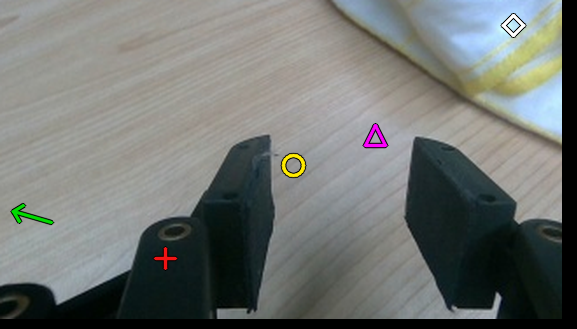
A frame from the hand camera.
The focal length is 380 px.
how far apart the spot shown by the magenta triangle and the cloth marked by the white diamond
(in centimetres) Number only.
6.6

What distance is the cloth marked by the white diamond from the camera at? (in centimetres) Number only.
13.5

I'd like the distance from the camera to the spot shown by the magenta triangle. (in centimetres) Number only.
15.8

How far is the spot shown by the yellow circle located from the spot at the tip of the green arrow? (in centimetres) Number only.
10.7

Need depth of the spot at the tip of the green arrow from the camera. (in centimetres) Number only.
14.8

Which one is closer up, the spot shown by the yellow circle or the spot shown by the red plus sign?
spot shown by the red plus sign

